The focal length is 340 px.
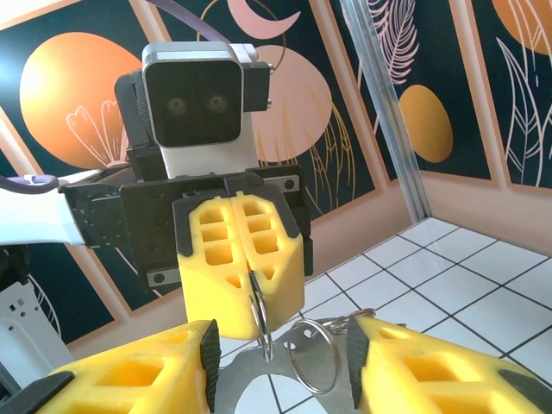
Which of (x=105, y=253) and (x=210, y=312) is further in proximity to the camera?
(x=105, y=253)

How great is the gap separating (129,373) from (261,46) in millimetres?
766

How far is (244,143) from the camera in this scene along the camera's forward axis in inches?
7.25

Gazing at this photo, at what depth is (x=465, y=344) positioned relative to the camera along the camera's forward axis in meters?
0.475

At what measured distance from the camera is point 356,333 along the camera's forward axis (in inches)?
3.26

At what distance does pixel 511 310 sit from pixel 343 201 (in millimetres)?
431

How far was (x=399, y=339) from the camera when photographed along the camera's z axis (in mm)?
75

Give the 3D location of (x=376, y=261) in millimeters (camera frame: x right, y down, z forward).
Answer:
(225, 114, 760)

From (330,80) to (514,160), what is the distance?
0.409m

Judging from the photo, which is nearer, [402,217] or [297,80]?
[297,80]

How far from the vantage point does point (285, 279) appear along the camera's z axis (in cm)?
12.6

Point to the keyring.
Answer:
(312, 355)

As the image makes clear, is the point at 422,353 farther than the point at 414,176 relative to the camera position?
No

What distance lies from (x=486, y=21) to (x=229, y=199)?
55.4cm

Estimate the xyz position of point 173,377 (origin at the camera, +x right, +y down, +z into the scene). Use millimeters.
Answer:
(-19, 30, 62)

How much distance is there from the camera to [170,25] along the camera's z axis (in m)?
0.679

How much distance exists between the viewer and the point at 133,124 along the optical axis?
24.7 centimetres

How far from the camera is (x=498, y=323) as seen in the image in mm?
482
